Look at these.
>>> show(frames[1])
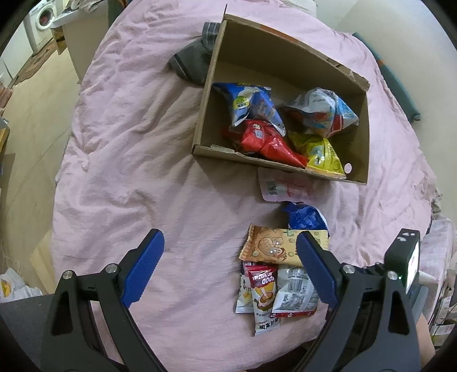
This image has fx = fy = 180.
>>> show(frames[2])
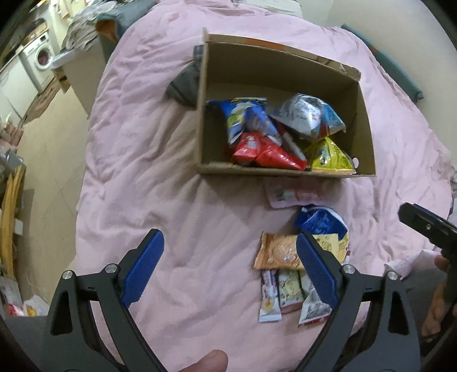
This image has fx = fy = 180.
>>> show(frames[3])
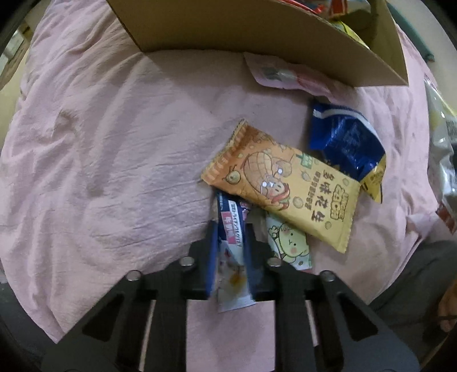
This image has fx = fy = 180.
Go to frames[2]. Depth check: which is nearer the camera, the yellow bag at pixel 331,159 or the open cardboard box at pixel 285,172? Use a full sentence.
When the yellow bag at pixel 331,159 and the open cardboard box at pixel 285,172 are compared by distance to the camera, the closer is the open cardboard box.

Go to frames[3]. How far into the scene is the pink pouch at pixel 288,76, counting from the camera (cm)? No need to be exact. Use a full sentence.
The distance between the lens and the pink pouch at pixel 288,76 is 13 cm.

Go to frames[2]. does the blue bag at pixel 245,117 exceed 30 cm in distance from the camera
No

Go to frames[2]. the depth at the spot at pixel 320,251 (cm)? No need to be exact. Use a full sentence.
The spot at pixel 320,251 is at a depth of 8 cm.

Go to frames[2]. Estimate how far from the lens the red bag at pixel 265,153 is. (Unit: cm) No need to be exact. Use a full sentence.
The scene depth at the red bag at pixel 265,153 is 20 cm.

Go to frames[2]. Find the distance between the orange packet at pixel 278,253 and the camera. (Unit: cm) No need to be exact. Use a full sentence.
The distance between the camera and the orange packet at pixel 278,253 comes out to 21 cm.

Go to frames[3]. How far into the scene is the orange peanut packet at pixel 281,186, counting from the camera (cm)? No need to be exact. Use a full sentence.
From where the picture was taken, the orange peanut packet at pixel 281,186 is about 11 cm away.

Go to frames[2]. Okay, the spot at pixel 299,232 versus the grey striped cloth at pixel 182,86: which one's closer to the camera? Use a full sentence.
Looking at the spot at pixel 299,232 and the grey striped cloth at pixel 182,86, what sits nearer the lens is the spot at pixel 299,232.

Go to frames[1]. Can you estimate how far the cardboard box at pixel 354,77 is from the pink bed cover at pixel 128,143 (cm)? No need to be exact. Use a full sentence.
From the pink bed cover at pixel 128,143 to the cardboard box at pixel 354,77 it is 44 cm.

